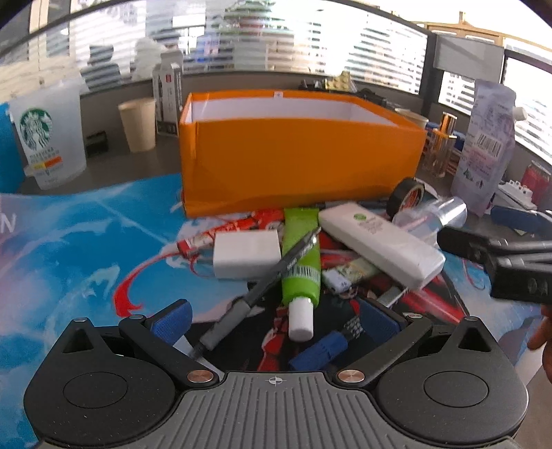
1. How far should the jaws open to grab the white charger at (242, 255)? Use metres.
approximately 0.052m
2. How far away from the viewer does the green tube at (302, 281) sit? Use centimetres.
approximately 18.1cm
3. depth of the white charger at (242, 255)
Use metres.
approximately 0.195m
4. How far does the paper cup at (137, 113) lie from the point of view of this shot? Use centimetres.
approximately 36.4cm
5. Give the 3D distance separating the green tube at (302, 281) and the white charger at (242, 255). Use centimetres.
approximately 5.0cm
